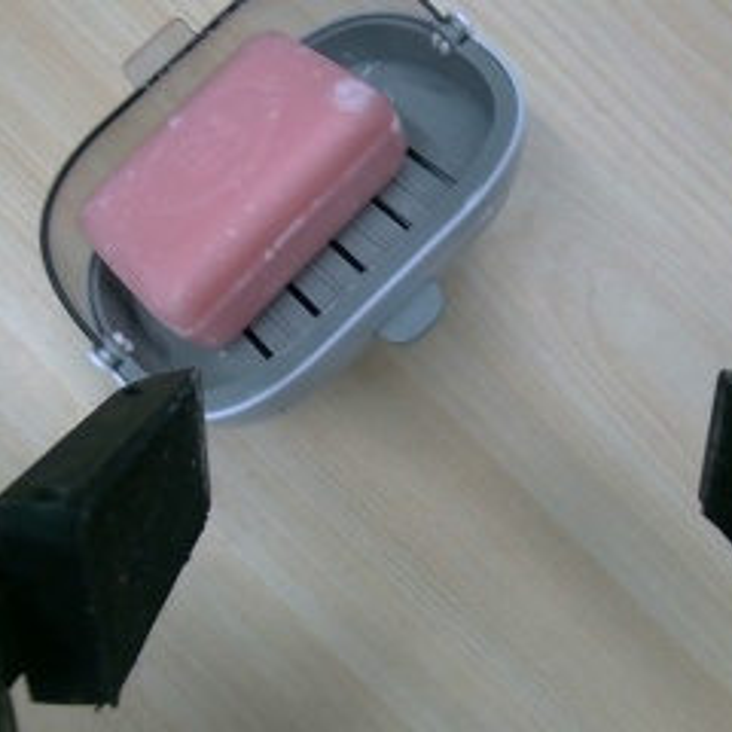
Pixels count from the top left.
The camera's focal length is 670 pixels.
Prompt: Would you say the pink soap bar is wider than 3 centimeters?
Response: Yes

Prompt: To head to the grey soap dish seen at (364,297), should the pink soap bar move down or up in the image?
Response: down

